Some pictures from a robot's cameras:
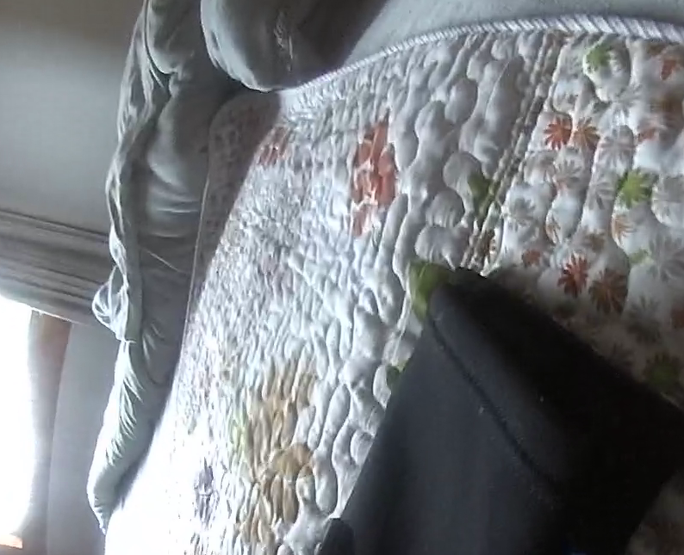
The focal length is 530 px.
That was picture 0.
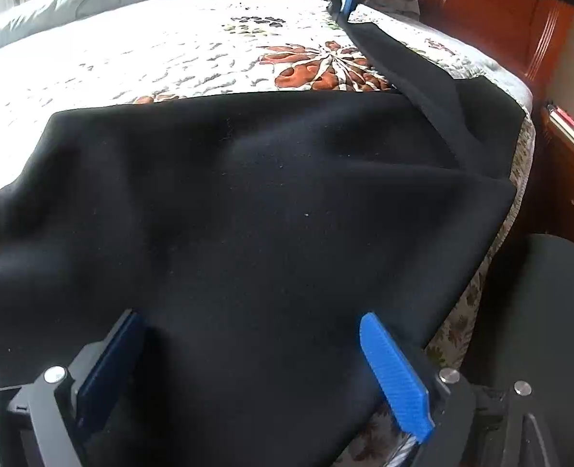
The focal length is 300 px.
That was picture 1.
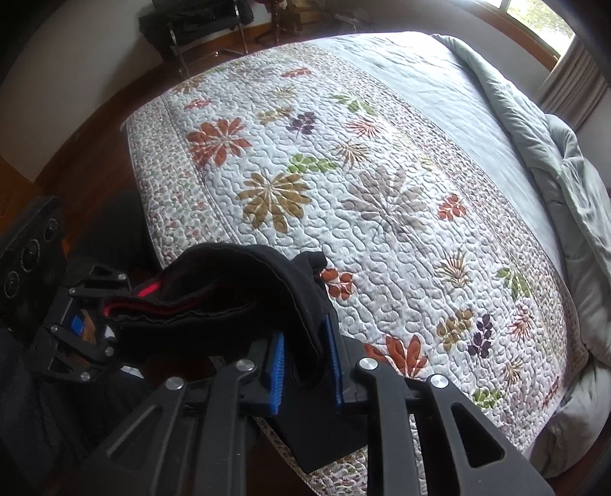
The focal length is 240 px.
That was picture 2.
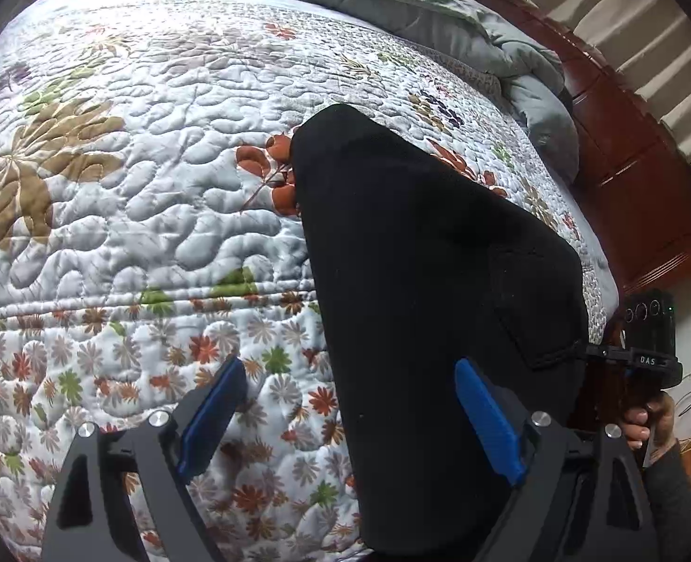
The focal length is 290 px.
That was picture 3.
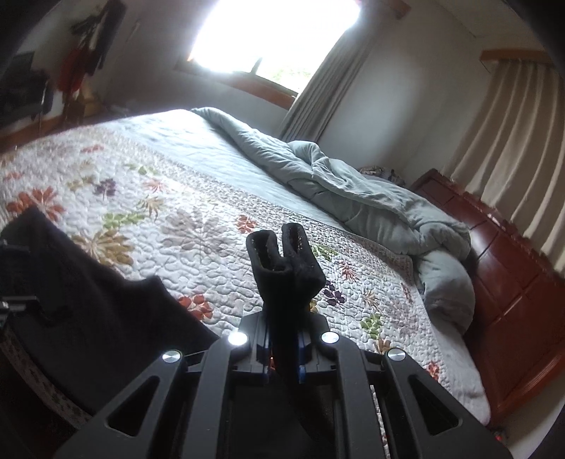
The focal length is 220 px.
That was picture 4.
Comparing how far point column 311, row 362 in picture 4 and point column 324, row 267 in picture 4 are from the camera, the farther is point column 324, row 267 in picture 4.
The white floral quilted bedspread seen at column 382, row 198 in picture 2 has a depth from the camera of 0.44 m.
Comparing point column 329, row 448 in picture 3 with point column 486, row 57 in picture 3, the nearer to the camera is point column 329, row 448 in picture 3.
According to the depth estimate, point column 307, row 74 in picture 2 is 0.58 m from the camera.
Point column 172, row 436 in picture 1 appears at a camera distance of 0.08 m.
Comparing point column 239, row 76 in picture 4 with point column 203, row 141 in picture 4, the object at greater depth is point column 239, row 76 in picture 4.
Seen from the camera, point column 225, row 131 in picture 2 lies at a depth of 0.48 m.
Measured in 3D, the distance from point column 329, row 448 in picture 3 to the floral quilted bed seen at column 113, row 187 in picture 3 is 0.18 m.
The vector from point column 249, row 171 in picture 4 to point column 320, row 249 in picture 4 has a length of 0.56 m.
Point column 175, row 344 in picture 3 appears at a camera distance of 0.11 m.
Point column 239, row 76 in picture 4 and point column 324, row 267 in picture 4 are 2.11 m apart.
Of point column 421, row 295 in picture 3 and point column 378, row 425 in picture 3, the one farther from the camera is point column 421, row 295 in picture 3.
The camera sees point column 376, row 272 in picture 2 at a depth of 0.39 m.
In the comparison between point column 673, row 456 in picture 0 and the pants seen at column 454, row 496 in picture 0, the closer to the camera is point column 673, row 456 in picture 0.
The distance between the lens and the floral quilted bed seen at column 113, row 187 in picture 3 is 0.11 m.
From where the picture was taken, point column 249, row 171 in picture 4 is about 0.99 m away.
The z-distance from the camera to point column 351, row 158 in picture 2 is 0.47 m.
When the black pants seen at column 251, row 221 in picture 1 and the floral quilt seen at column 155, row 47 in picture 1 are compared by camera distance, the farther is the floral quilt.
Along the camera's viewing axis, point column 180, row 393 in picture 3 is 0.10 m out.
